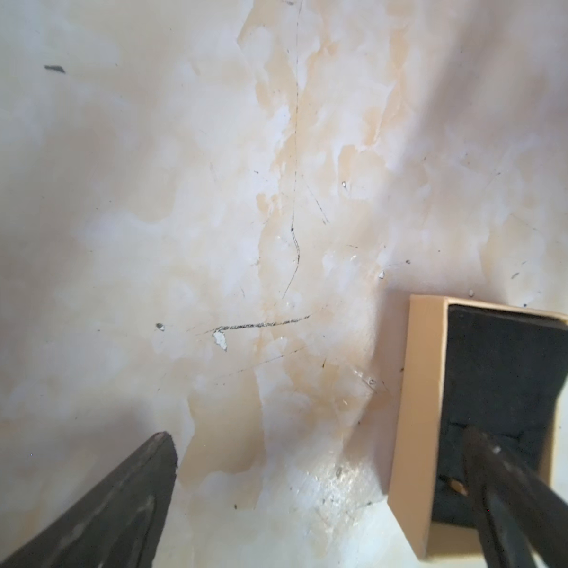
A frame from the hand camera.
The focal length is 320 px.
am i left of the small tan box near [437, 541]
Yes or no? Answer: Yes.
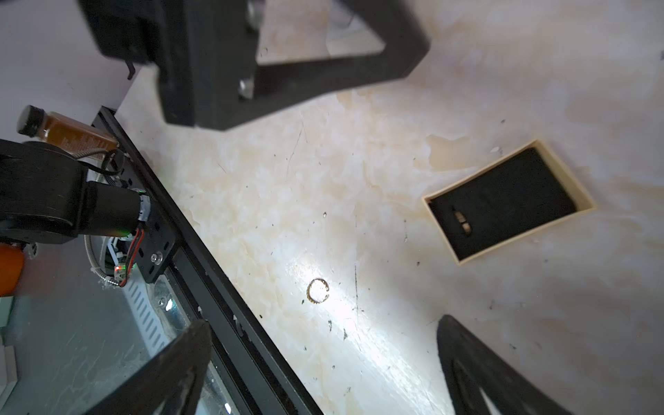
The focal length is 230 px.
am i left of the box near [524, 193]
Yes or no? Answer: Yes.
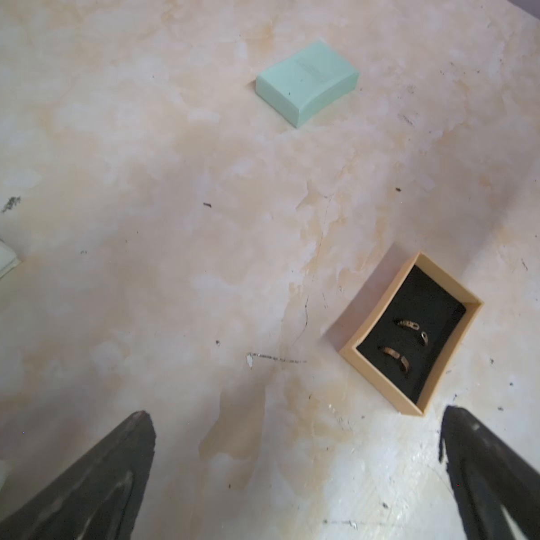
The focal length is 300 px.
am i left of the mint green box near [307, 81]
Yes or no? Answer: Yes.
